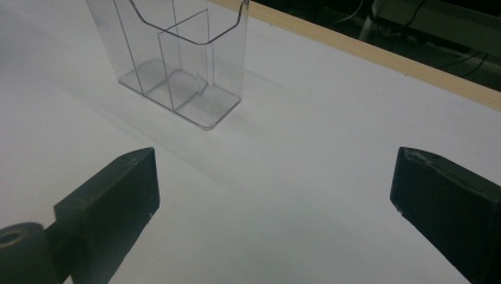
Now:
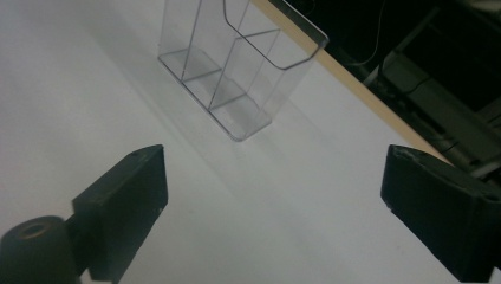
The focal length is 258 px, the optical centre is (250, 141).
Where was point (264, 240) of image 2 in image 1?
[252, 212]
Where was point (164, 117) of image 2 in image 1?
[134, 131]
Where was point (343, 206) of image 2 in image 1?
[333, 156]
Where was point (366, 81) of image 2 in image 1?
[364, 30]
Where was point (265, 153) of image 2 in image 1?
[239, 131]
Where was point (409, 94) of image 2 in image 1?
[410, 24]
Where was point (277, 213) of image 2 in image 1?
[261, 183]
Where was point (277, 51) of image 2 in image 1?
[214, 32]
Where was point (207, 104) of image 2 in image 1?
[171, 106]
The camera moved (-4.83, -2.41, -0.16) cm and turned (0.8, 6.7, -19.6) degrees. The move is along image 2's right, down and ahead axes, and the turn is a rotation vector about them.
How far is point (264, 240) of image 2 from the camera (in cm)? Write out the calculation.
Same point in image 1: (252, 212)
Lens distortion: small
With the camera's turn undone = (252, 212) rotated by (-0.8, -6.7, 19.6) degrees = (197, 208)
Disparity in x = 197 - 264 = -67 px
Pixels from centre = 197 - 250 = -53 px
Depth = (focal length · move right - pixels from centre · move ahead) / disparity = (258 · (-4.83) - (-53) · (-0.16)) / (-67) = (-1246.14 - 8.48) / (-67) = -1254.62 / (-67) = 18.7 cm
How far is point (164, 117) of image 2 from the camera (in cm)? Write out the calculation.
Same point in image 1: (134, 131)
Lens distortion: small
With the camera's turn undone = (134, 131) rotated by (-0.8, -6.7, 19.6) degrees = (107, 88)
Disparity in x = 107 - 164 = -57 px
Pixels from centre = 107 - 250 = -143 px
Depth = (focal length · move right - pixels from centre · move ahead) / disparity = (258 · (-4.83) - (-143) · (-0.16)) / (-57) = (-1246.14 - 22.88) / (-57) = -1269.02 / (-57) = 22.3 cm
